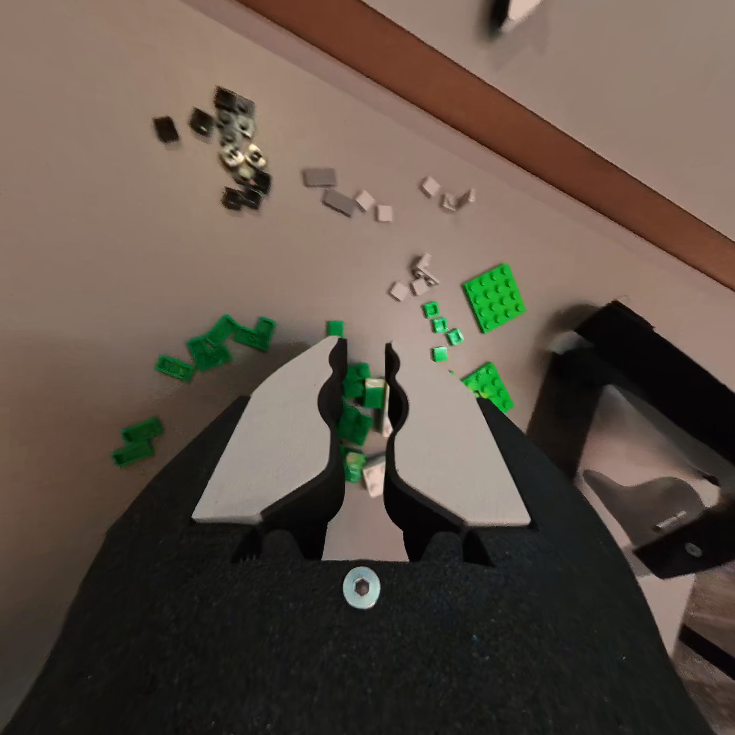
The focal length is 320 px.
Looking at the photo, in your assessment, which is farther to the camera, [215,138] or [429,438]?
[215,138]

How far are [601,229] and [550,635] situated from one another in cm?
24.6

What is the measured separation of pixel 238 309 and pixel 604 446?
25.0cm

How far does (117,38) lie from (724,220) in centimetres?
33.9

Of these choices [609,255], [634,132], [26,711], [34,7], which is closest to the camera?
[26,711]

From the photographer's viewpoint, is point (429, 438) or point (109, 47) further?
point (109, 47)

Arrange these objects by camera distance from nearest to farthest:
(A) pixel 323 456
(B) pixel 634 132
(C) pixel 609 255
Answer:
1. (A) pixel 323 456
2. (B) pixel 634 132
3. (C) pixel 609 255

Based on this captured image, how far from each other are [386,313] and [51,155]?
163 mm

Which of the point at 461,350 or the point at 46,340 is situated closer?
the point at 46,340

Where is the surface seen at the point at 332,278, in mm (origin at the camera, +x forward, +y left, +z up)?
(169, 19, 47)

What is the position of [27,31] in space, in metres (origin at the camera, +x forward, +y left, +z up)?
(0.131, 0.141, 0.140)

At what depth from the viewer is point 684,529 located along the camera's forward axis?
155mm

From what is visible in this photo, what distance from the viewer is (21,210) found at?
134 mm

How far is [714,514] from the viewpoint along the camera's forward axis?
146 millimetres

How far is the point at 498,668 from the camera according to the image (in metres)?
0.042

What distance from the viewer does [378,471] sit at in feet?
0.562

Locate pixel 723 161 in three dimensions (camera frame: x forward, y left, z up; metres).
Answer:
(0.196, -0.216, 0.126)

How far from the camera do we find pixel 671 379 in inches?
6.02

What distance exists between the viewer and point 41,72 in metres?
0.133

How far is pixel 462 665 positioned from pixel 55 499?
0.183 m

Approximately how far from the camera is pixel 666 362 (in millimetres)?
154

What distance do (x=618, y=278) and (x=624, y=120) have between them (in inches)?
3.56

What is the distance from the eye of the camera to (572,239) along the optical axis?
0.206m
